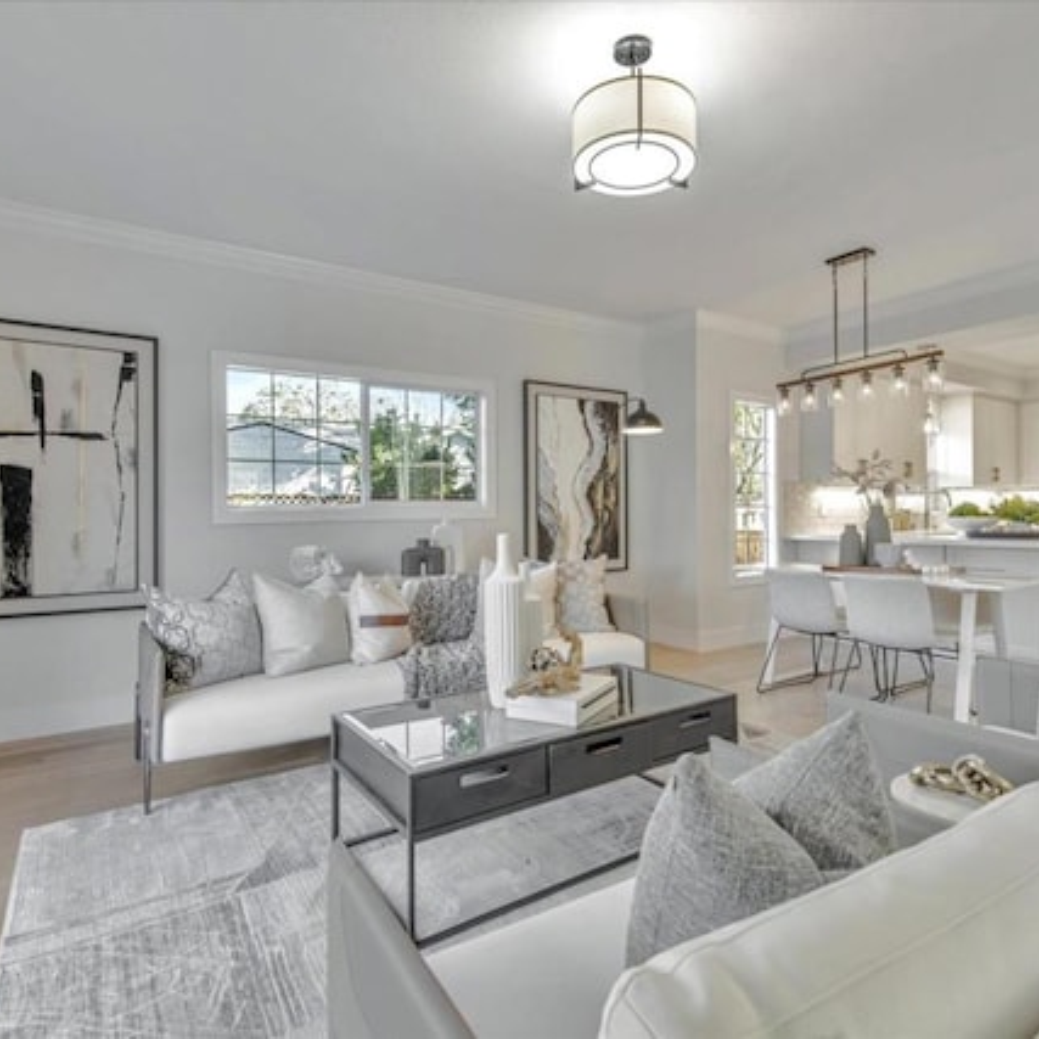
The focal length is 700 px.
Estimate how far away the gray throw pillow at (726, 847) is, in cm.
82.2
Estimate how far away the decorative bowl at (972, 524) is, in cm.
481.8
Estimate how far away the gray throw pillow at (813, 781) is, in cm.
98.3
